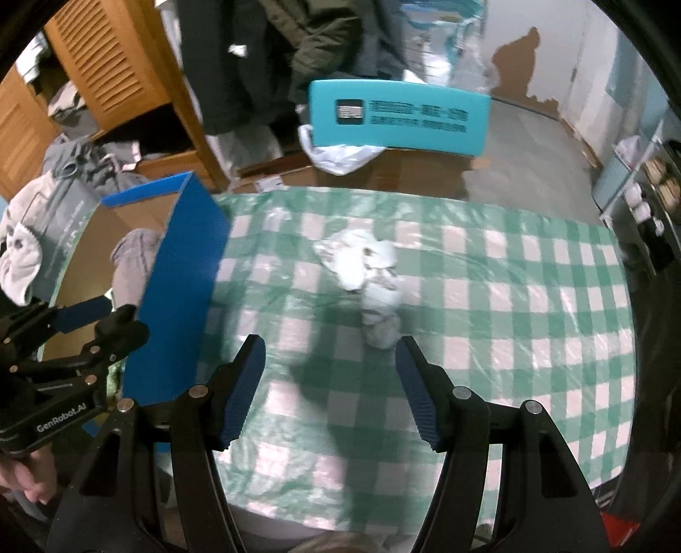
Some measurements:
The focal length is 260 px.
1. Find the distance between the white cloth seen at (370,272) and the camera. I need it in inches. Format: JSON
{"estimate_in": 10.3}
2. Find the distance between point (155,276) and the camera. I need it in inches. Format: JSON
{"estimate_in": 7.9}
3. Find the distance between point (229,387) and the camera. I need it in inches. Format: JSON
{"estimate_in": 3.1}
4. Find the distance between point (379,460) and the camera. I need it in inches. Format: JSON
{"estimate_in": 8.2}
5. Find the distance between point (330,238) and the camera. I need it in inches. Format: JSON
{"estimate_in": 11.7}
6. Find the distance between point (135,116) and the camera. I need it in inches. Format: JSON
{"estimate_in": 21.6}
